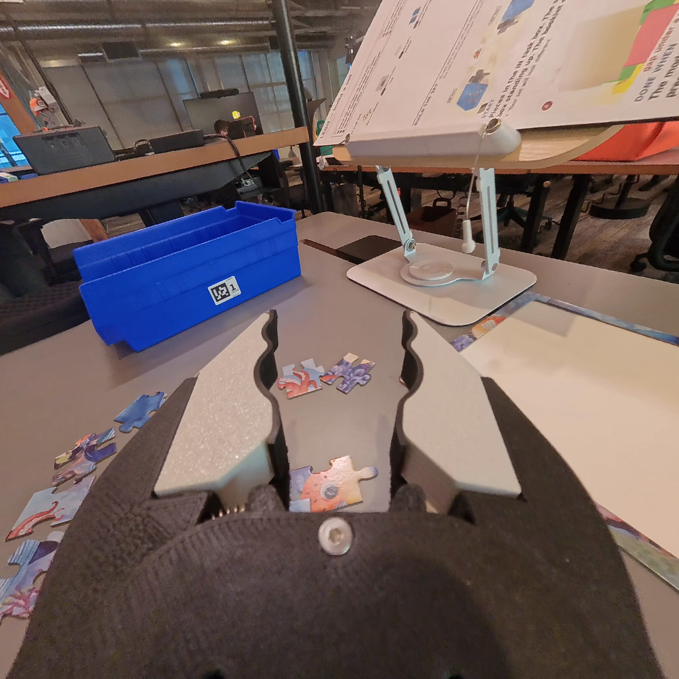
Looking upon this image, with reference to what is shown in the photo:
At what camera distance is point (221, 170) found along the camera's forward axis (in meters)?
0.65

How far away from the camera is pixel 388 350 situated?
0.30 m

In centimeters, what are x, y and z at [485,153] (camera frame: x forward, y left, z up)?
(23.7, -12.1, 15.5)

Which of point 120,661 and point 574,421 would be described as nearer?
point 120,661

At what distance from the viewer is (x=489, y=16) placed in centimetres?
26.7

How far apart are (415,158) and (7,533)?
46.8 centimetres

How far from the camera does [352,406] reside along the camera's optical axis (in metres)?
0.25

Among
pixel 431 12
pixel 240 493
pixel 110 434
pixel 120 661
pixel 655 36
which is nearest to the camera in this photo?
pixel 120 661

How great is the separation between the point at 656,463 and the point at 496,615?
225 millimetres

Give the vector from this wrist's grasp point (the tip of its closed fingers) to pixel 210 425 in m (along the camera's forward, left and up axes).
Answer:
(-0.078, 0.034, -0.037)

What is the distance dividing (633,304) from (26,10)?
6894 mm

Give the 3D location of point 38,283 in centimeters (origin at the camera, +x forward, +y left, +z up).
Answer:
(95.2, 100.6, 18.7)

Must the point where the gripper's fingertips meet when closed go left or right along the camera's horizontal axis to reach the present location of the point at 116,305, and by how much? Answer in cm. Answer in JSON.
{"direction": "left", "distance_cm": 25.7}

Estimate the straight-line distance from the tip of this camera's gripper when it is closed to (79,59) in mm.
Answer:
7748

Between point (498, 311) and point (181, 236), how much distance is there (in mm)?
526

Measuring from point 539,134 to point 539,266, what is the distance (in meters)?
0.22

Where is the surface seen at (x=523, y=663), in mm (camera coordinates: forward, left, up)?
(37, -24, -42)

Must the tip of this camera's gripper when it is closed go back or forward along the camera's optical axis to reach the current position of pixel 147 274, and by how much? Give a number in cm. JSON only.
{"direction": "forward", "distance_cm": 18.0}

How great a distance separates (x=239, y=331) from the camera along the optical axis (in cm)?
37.5

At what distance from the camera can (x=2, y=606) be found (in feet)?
0.56

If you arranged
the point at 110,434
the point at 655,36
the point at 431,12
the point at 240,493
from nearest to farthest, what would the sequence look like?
the point at 240,493, the point at 655,36, the point at 110,434, the point at 431,12

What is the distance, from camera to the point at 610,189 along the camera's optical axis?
2.90 m

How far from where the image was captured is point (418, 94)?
307 mm

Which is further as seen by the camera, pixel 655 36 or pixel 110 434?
pixel 110 434

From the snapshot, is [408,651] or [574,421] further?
[574,421]

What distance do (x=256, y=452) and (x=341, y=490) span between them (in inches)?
5.88

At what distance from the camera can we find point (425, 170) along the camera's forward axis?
5.536 ft
